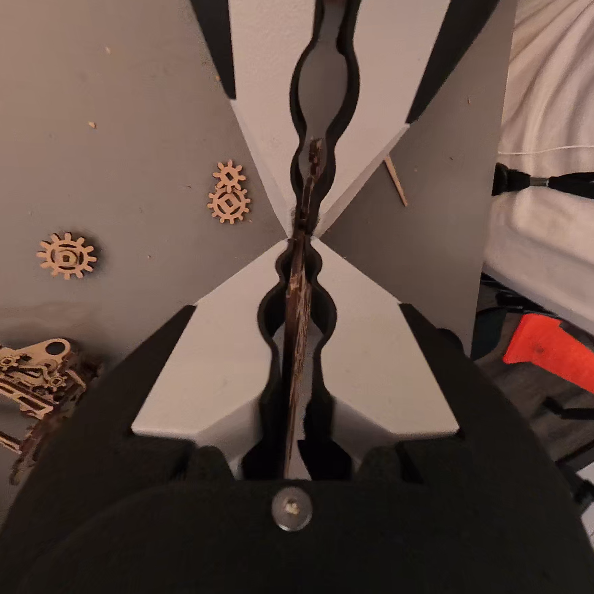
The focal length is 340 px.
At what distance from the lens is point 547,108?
27.8 centimetres

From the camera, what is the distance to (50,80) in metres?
0.17

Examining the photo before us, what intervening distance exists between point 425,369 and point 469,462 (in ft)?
0.07

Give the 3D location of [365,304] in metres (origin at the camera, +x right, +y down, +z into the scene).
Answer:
(0.020, 0.002, 0.096)

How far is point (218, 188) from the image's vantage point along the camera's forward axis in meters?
0.22

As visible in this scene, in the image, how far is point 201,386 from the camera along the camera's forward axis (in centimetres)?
7.5

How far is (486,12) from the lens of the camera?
0.09m

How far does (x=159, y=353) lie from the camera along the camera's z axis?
8.3 centimetres

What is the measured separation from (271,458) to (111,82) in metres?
0.20

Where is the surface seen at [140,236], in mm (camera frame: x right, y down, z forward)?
(-102, -41, 222)

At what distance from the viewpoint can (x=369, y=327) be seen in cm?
8.8

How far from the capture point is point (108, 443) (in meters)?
0.07

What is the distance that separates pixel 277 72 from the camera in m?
0.10

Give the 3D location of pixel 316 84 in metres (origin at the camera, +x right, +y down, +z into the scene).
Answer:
(0.013, -0.144, 0.216)

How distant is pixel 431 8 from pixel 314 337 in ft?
0.83

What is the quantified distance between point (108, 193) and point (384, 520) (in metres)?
0.22
